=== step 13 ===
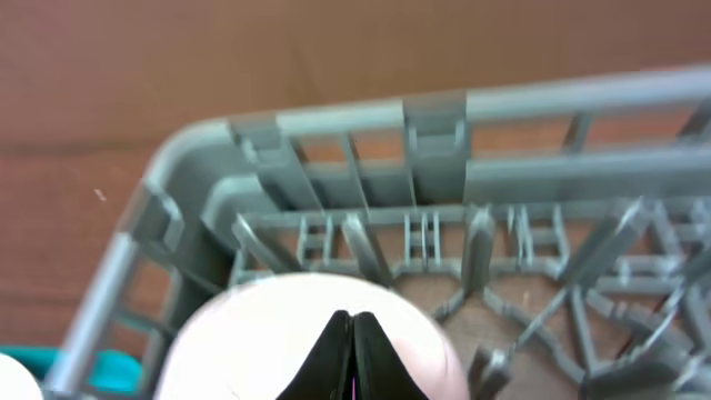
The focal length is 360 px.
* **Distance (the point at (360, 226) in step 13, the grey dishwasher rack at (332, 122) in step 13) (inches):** 2.4
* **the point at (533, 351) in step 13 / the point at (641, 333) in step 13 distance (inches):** 2.0
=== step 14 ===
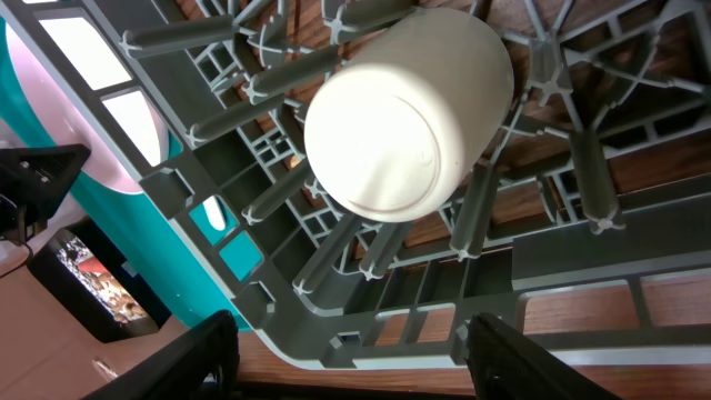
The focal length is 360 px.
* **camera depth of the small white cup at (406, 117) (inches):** 4.2
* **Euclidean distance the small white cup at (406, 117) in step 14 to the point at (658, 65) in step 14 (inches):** 5.6
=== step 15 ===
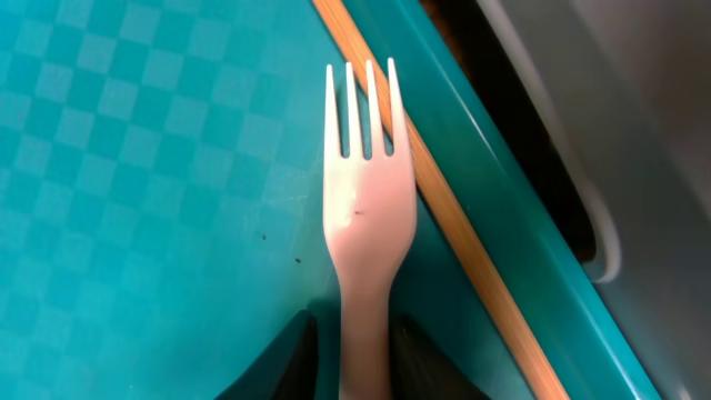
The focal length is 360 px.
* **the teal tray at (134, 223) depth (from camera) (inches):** 4.5
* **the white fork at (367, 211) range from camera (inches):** 3.7
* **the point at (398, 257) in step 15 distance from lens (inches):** 3.7
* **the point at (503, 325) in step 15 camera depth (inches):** 3.7
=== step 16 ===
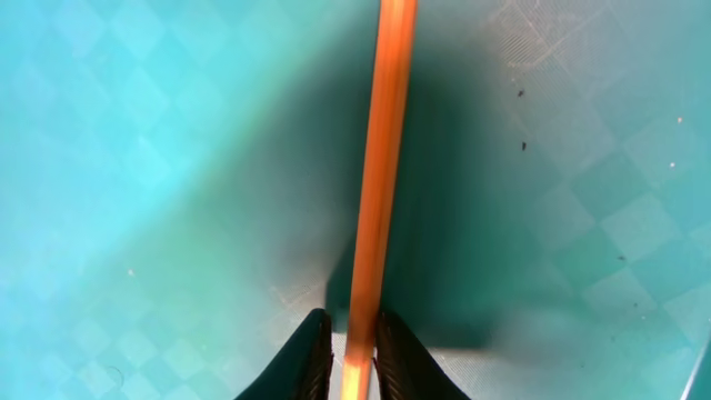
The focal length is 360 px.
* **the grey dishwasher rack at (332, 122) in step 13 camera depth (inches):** 7.2
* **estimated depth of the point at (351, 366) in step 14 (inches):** 8.8
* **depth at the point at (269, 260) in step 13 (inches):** 7.4
